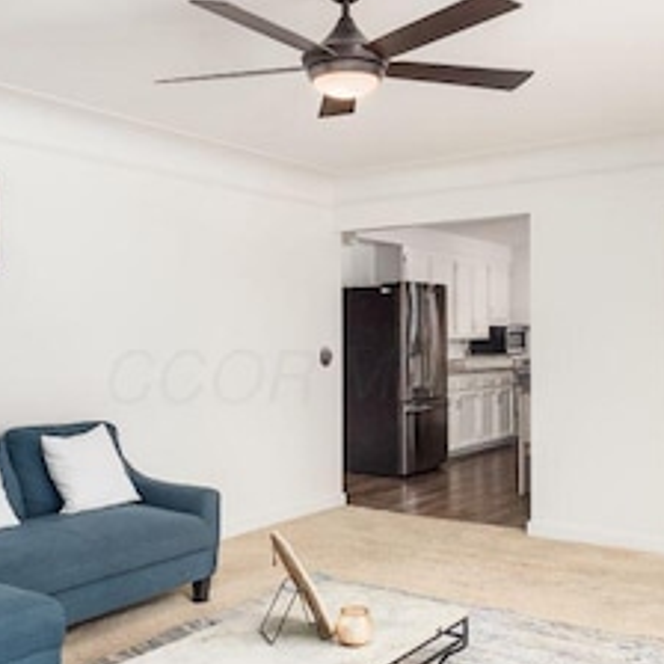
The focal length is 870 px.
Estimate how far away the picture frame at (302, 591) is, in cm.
276.2
